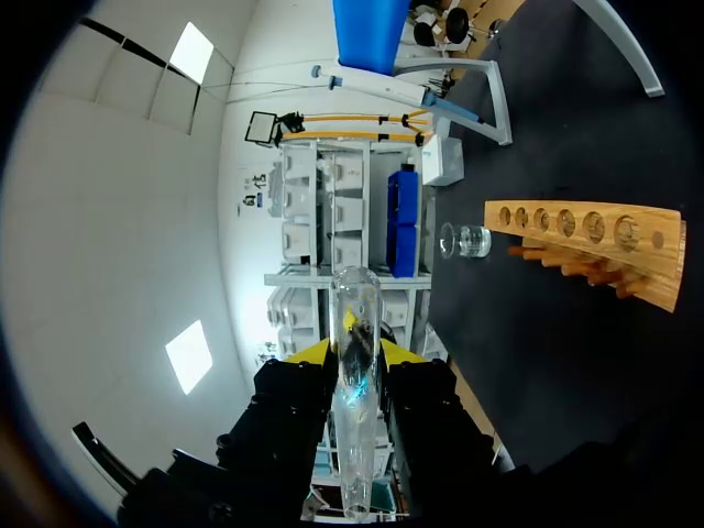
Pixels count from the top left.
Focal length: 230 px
Question: Please report the distance between the lens and pixel (387, 243). Round it. Spell it out.
Answer: Two hundred thirty-four centimetres.

Question: What's the camera depth reading for pixel (294, 166)? Round it. Spell it out.
Answer: One hundred seventy-three centimetres.

Question: How far away from the viewer does pixel (306, 171) sit? Round it. Spell it out.
Answer: One hundred seventy-five centimetres.

Question: For this image, determine the depth of pixel (414, 216). Round it. Spell it out.
Answer: One hundred seventy-three centimetres.

Question: Could you estimate how far pixel (360, 244) is from the camera? Round it. Spell it out.
Answer: One hundred eighty-three centimetres.

Question: what is distance of pixel (198, 399) to the camera
Round it. Spell it out.
Answer: One hundred seventy-one centimetres.

Question: Quick one: depth of pixel (470, 407)? Round it. Spell it out.
Answer: One hundred fifty-one centimetres.

Question: Give the 3D distance separating pixel (360, 244) and pixel (294, 166). Round it. Spell it out.
Answer: Eighty-three centimetres.

